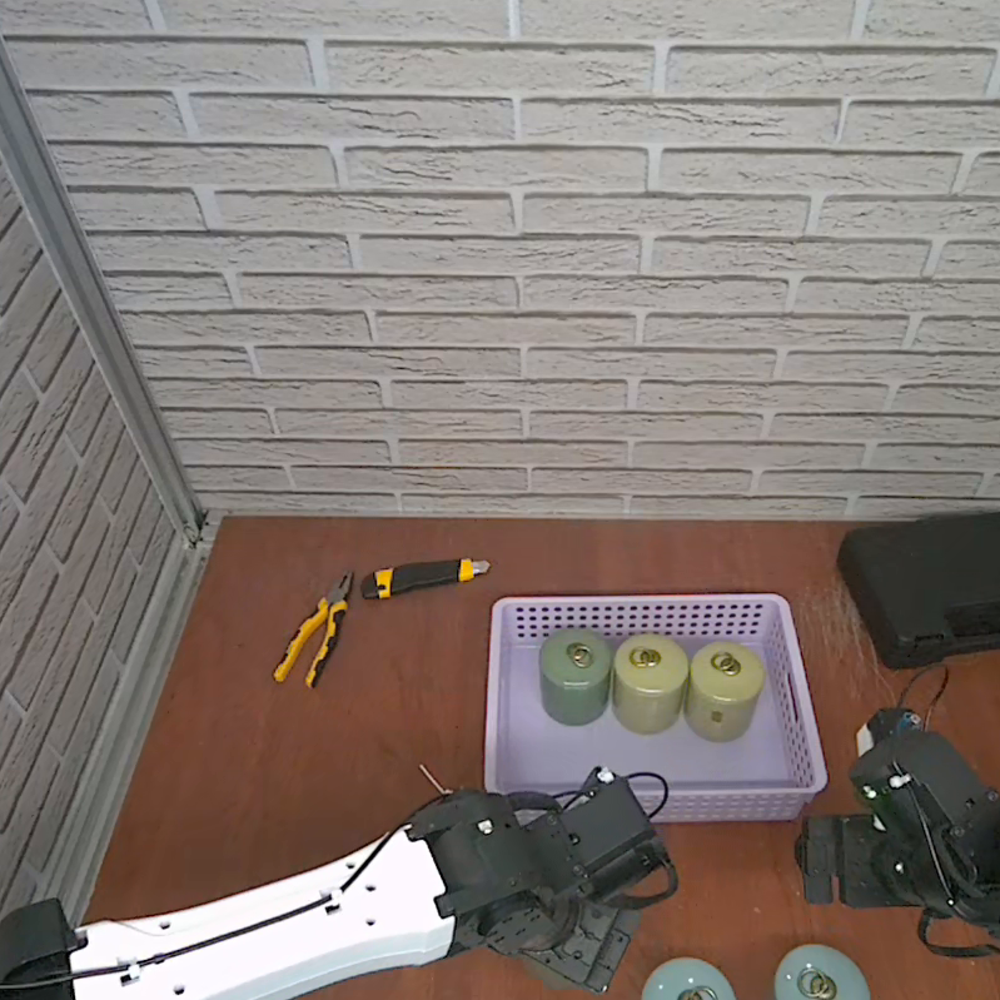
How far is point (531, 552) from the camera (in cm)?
121.0
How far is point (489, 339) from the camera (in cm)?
105.7
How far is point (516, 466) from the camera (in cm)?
120.5
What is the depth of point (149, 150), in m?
0.888
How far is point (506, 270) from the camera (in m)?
0.988
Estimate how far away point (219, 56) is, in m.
0.821
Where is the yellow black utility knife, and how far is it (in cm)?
(384, 583), 113.8 cm
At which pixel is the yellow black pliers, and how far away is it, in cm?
(334, 606), 111.7 cm
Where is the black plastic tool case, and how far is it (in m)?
(924, 592), 1.073 m
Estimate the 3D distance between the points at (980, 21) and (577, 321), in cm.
46.8
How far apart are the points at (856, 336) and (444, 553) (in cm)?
57.2
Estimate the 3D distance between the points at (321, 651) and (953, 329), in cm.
82.8
